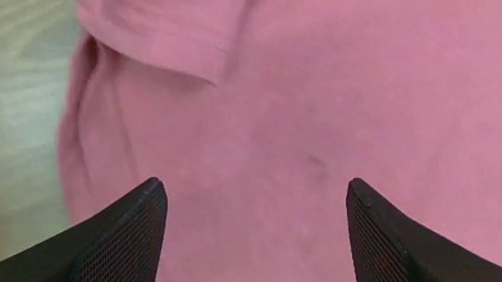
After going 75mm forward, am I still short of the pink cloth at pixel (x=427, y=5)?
Yes

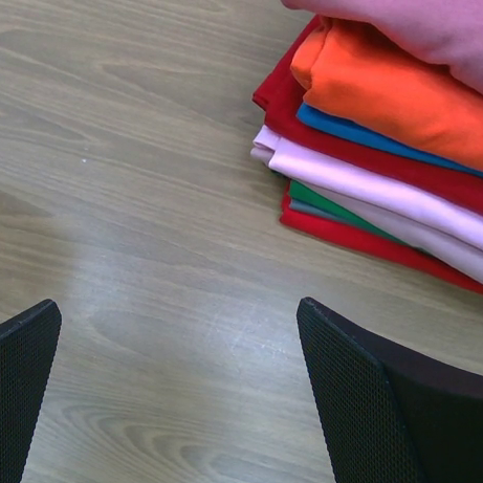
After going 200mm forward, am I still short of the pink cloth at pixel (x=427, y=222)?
No

